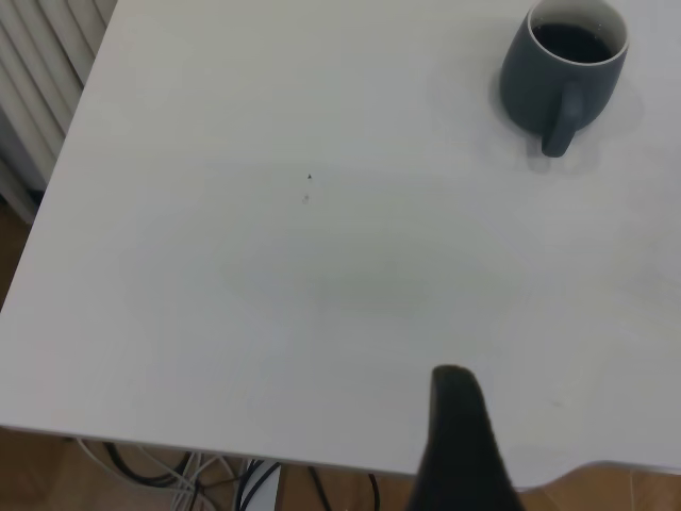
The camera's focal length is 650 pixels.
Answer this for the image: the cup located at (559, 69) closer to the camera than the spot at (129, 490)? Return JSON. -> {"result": true}
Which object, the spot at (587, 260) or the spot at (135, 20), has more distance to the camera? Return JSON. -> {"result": "spot at (135, 20)"}
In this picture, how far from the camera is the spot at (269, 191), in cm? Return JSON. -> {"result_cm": 53.9}
